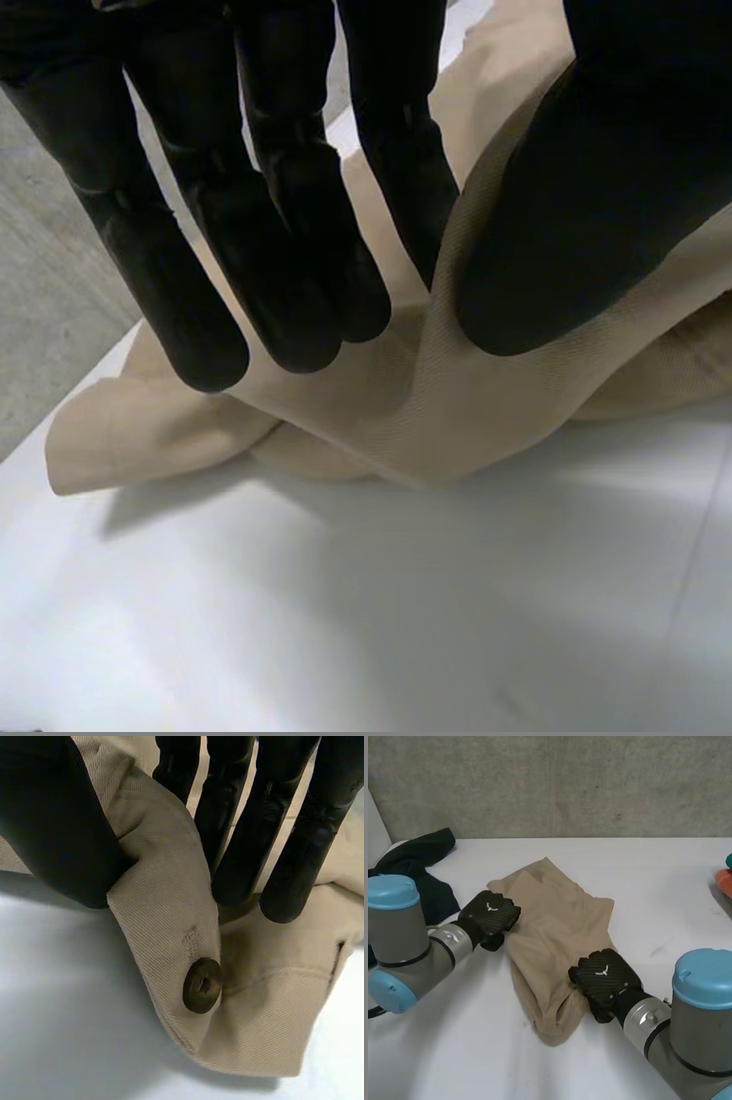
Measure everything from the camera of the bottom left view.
Q1. Tell me how far into the scene the surface at x=231, y=747 sits, measured from the camera. Answer in m. Format: JSON
A1. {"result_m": 0.122}

Q2. Let me know the depth of the surface at x=90, y=970. Answer in m. Format: JSON
A2. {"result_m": 0.135}

Q3. In this image, is the surface at x=237, y=876 over 0.2 meters away from the camera? Format: JSON
A3. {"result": false}

Q4. the depth at the surface at x=271, y=1096? Answer in m. Format: JSON
A4. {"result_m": 0.127}

